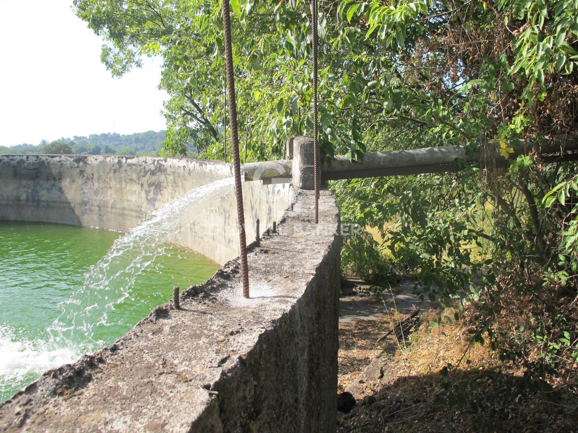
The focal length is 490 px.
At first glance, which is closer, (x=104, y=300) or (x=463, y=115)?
(x=463, y=115)

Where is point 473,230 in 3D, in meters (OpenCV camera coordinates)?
(1.35, 0.10, 3.55)

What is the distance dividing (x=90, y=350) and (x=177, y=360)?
4442 mm

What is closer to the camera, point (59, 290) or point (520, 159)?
point (520, 159)

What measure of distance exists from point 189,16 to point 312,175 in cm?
383

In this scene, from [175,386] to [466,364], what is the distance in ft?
12.5

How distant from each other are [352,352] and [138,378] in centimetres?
495

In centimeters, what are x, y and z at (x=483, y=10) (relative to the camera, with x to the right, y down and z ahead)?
(168, -179, 423)

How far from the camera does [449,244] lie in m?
3.59

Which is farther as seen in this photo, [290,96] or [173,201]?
[173,201]

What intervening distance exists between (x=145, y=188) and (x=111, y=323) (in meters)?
6.42

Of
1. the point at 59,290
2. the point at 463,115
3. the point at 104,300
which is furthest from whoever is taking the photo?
the point at 59,290

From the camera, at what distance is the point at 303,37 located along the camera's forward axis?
14.1ft

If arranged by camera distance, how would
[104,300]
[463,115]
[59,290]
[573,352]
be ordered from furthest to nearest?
[59,290]
[104,300]
[463,115]
[573,352]

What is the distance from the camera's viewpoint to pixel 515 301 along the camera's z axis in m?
3.77

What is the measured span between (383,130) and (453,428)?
354cm

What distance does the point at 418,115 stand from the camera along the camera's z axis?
156 inches

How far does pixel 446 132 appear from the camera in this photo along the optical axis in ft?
13.1

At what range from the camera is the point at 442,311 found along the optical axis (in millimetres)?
5672

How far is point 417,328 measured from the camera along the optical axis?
6180 millimetres

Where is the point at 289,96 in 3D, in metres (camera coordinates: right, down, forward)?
(0.00, -1.07, 4.35)

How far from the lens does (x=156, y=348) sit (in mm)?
1478

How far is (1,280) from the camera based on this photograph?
824 cm
